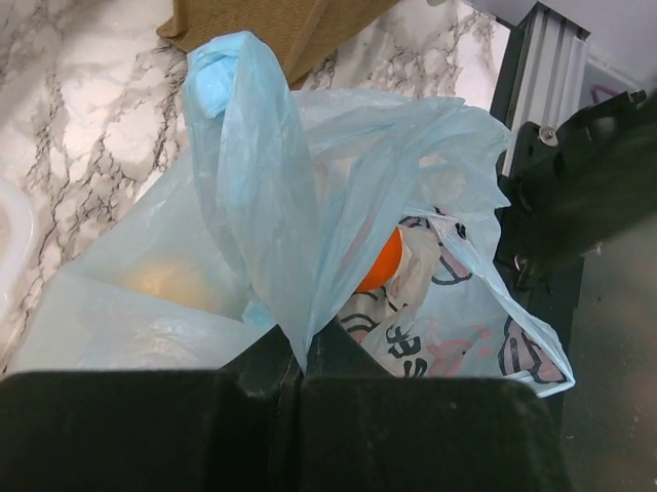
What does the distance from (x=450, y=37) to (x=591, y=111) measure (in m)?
0.23

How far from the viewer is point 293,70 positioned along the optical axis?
1.245 feet

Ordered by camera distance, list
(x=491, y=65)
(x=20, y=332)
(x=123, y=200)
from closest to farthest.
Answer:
(x=20, y=332)
(x=123, y=200)
(x=491, y=65)

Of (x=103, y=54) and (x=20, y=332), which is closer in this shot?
(x=20, y=332)

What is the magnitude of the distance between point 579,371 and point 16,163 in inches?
22.71

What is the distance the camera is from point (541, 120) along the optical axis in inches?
20.45

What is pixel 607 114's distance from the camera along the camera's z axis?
348 millimetres

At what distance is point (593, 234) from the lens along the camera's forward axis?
38.4 cm

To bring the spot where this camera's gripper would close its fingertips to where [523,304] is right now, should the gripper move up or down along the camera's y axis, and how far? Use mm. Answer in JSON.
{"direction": "down", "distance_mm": 40}

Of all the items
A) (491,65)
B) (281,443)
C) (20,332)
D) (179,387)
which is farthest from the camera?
(491,65)

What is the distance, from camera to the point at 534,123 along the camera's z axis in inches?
19.85

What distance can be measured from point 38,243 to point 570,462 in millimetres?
529

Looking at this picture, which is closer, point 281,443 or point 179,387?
point 179,387

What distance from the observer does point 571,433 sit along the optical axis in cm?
40.6

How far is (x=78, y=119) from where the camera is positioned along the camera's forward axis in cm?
35.8

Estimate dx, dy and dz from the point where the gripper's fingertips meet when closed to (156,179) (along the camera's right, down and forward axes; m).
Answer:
(-0.151, -0.083, 0.212)

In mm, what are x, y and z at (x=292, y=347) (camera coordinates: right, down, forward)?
(-9, 22, 92)

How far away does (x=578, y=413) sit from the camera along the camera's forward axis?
16.31 inches

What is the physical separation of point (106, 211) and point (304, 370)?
0.33 meters

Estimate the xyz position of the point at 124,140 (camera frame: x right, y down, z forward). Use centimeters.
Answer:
(-18.8, -10.1, 36.4)

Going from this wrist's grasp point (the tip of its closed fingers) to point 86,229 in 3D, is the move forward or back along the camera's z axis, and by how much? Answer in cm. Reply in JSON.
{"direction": "forward", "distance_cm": 18.6}

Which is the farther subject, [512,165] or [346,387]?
[512,165]

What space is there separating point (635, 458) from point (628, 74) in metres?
0.53

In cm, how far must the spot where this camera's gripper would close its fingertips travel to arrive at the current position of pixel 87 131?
32.3

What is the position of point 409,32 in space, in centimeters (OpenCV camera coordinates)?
(9.7, -27.4, 49.9)

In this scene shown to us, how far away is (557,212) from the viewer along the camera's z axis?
1.326ft

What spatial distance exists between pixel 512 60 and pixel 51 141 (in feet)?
1.82
